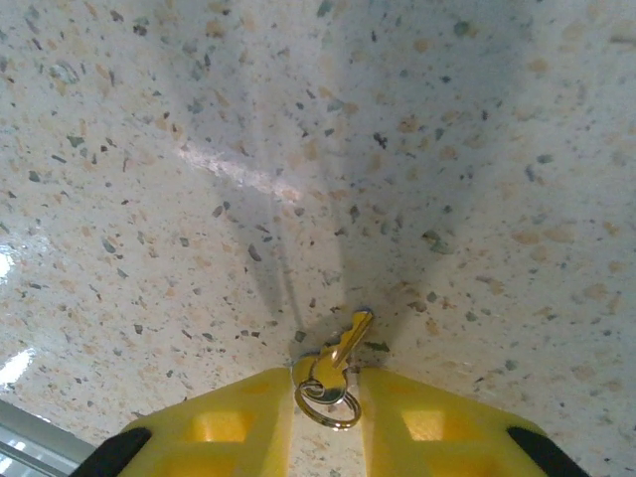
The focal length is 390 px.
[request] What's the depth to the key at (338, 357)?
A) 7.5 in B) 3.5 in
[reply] B
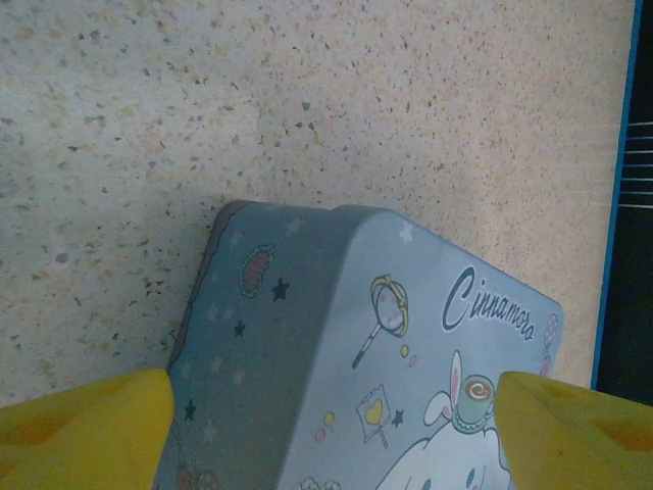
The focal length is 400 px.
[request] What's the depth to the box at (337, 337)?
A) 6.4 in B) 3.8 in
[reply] B
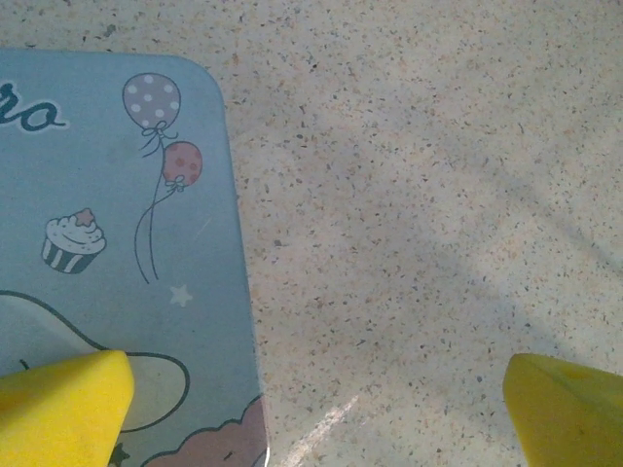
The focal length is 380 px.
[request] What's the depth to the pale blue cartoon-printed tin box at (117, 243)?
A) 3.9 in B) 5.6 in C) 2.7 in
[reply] A
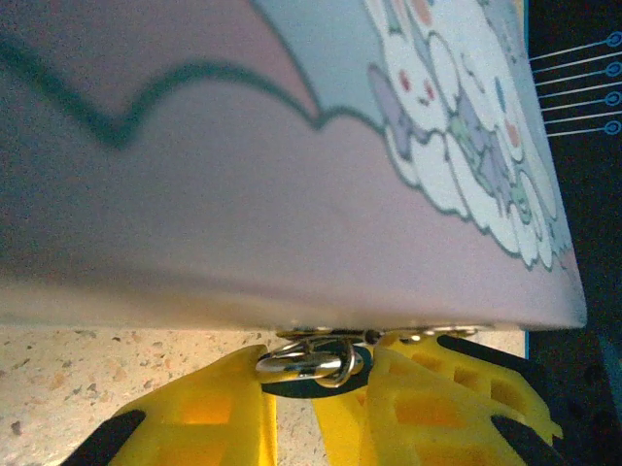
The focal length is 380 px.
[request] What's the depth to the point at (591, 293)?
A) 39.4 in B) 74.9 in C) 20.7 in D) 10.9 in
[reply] C
